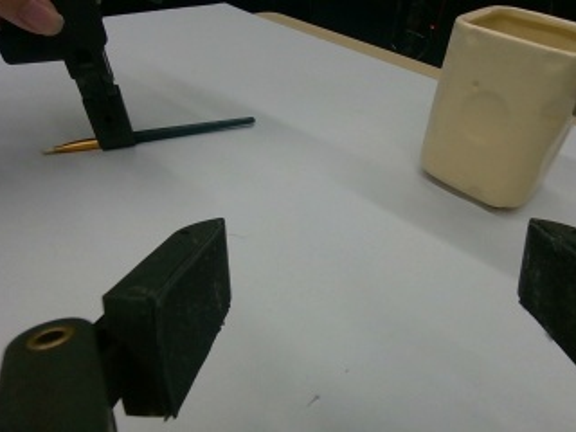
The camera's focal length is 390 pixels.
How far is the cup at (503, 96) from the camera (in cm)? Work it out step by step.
True span ≈ 8.4 cm
Edges: (442, 66), (568, 129)
Span in pixels = √((568 - 442)² + (129 - 66)²) = 141 px
Distance = focal length × true span / span in pixels = 390 × 8.4 / 141 = 23.2 cm
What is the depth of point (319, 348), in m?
0.179
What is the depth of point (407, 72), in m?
0.468
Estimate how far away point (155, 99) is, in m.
0.346
